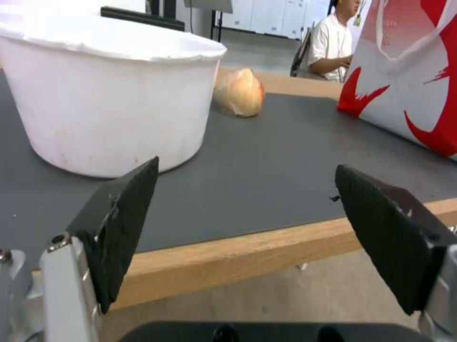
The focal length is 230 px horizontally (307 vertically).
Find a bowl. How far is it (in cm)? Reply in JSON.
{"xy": [109, 95], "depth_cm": 20.0}
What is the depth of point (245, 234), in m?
0.212
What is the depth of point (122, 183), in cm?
10.0
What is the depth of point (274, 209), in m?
0.242
